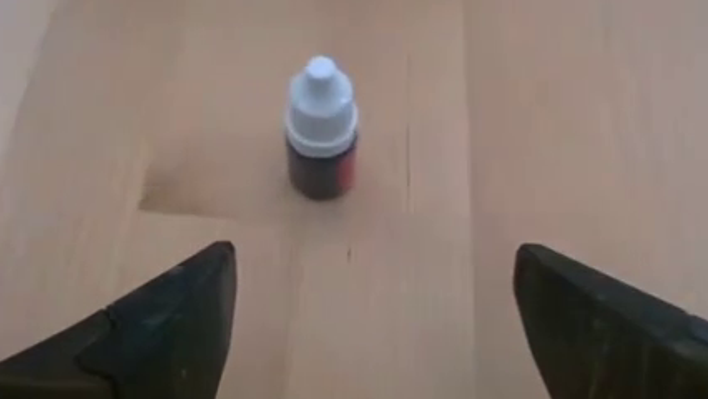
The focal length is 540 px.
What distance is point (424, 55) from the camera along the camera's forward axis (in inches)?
7.08

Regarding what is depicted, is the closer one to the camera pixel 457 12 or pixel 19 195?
pixel 19 195

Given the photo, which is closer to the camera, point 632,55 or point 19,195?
point 19,195

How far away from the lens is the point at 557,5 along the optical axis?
192mm

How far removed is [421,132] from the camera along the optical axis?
16.7 centimetres

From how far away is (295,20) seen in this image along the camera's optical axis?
18.4 cm

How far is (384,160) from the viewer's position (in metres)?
0.162

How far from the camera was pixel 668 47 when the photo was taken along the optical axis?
18.6 cm

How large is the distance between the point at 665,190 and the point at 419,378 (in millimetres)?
92

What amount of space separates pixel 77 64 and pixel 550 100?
0.155 meters

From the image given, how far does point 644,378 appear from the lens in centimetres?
7.3

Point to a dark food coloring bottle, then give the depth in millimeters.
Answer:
(321, 130), 122 millimeters

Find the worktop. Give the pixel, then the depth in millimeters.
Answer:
(40, 92), 167 millimeters

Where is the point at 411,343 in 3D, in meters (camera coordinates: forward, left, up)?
(0.139, -0.014, -0.037)

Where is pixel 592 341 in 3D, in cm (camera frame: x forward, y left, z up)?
(8.4, -3.6, -2.2)

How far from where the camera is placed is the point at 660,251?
0.503ft

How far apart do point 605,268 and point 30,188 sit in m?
0.165

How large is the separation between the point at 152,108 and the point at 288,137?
60mm

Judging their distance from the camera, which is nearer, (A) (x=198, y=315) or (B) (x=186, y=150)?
(A) (x=198, y=315)
